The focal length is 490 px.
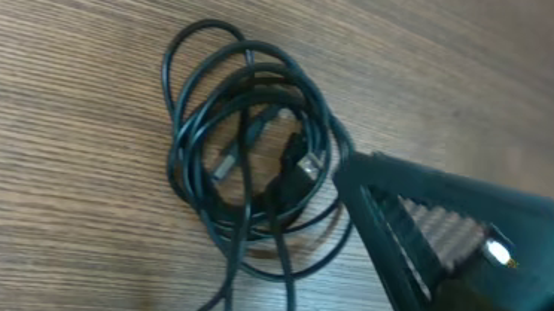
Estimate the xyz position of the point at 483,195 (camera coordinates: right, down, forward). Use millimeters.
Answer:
(68, 13, 173)

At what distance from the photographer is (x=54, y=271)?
0.665 ft

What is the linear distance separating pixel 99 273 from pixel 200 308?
5.6 centimetres

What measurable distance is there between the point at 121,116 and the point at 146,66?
0.028m

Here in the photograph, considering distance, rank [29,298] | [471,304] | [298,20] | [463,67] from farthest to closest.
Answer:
[463,67] > [298,20] > [29,298] > [471,304]

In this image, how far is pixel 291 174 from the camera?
267 mm

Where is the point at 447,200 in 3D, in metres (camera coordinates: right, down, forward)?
(0.058, 0.015, 0.177)

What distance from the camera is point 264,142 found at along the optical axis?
262 millimetres

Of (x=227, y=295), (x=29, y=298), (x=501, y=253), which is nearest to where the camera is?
(x=501, y=253)

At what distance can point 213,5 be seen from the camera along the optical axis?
9.56 inches

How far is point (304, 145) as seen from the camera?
0.888ft

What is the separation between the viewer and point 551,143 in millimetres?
412

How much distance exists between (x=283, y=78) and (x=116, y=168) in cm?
10.2

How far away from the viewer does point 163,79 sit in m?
0.228

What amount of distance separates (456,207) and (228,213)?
11.3cm

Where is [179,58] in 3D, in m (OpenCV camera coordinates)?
(-0.048, -0.048, 0.233)

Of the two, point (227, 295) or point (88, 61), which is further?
point (227, 295)

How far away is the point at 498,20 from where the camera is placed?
1.222ft

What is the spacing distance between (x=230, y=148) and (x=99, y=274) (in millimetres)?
89

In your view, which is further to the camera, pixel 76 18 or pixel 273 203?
pixel 273 203

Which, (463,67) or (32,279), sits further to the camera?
(463,67)

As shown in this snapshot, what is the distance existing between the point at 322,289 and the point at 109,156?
146 millimetres

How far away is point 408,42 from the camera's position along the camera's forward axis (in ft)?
1.055
